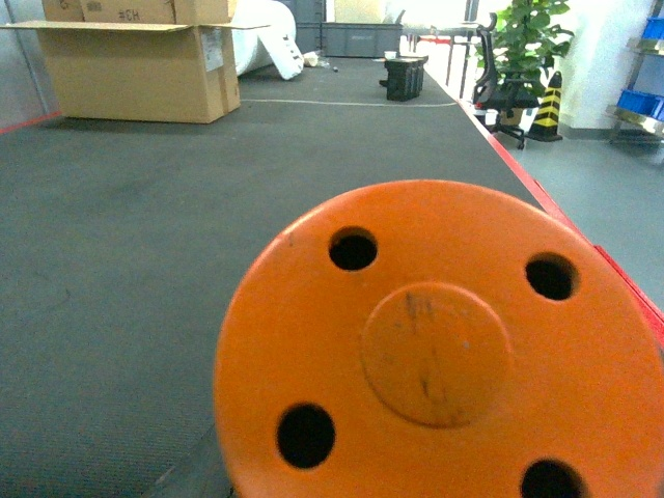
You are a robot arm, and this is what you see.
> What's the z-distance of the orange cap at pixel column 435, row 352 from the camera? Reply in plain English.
Estimated at 6.8 centimeters.
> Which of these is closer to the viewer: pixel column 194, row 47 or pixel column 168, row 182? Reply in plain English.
Pixel column 168, row 182, by the look of it.
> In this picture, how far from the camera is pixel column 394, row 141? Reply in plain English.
That's 105.9 centimeters.
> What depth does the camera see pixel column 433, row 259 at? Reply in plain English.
It's about 7.3 centimeters away.
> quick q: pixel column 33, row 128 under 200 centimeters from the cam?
yes
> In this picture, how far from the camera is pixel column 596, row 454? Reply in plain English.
Around 6.1 centimeters.
